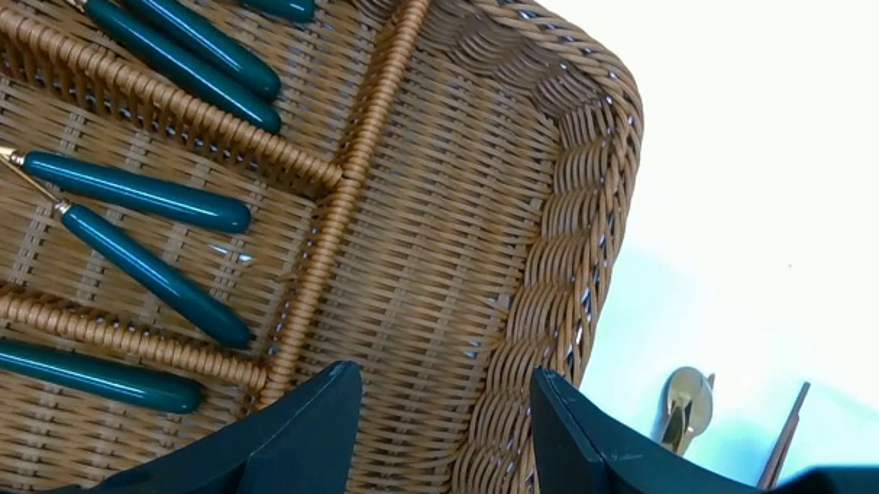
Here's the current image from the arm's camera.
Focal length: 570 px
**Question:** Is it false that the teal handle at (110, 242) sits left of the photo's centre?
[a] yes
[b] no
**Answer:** b

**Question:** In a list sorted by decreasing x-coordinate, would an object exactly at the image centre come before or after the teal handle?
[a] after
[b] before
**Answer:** b

